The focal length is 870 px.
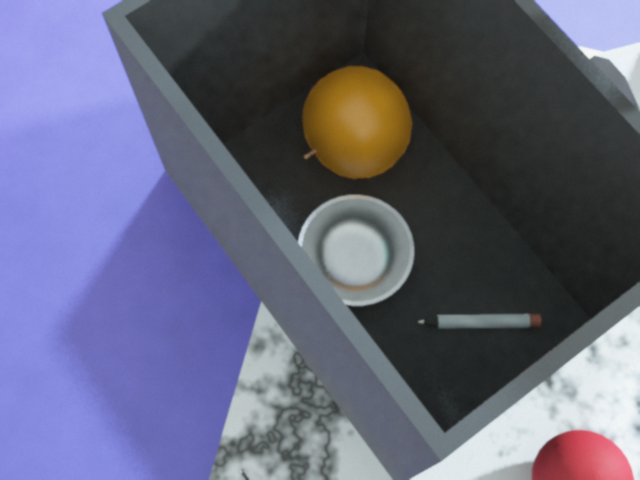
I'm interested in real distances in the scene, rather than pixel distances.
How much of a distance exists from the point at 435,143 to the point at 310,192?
0.357 ft

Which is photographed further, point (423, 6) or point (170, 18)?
point (423, 6)

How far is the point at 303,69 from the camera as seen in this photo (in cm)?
67.7

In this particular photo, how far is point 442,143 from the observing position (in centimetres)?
69.3

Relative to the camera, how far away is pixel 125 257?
0.67 meters

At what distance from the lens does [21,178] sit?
68.6 cm

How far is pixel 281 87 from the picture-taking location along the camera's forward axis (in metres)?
0.68

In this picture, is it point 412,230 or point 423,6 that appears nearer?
point 423,6

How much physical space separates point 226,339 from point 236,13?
0.24 metres

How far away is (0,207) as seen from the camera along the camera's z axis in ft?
2.23

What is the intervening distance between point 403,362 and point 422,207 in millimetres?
123

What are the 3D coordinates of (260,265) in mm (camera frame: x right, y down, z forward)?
(-37, 16, 539)

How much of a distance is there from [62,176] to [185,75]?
0.17 metres

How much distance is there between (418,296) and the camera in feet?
2.15

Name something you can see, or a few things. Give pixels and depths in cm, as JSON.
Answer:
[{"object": "pen", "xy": [485, 321], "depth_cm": 63.9}]

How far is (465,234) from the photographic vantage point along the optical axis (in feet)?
2.20

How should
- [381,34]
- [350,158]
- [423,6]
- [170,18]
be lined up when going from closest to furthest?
1. [170,18]
2. [423,6]
3. [350,158]
4. [381,34]

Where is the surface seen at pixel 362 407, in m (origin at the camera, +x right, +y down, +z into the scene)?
(0.026, 0.101, 0.526)
